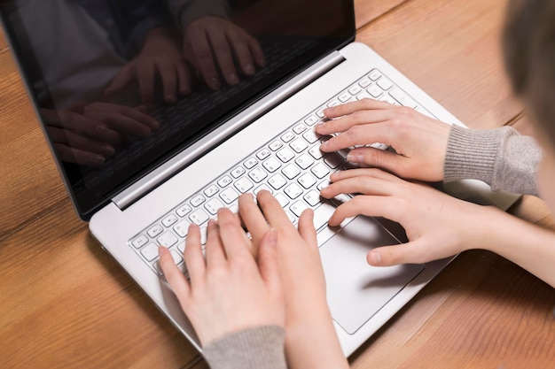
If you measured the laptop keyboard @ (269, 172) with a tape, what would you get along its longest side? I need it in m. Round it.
0.28 meters.
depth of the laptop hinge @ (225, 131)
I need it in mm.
Roughly 866 millimeters.
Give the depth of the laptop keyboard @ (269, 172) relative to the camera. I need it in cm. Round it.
It's roughly 85 centimeters from the lens.
